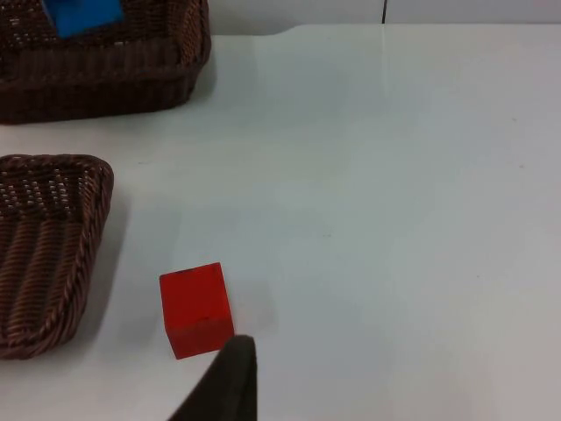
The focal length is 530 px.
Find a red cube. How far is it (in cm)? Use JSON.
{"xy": [197, 317], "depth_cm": 38.8}
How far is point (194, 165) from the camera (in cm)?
56.1
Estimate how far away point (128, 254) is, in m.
0.488
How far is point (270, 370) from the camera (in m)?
0.410
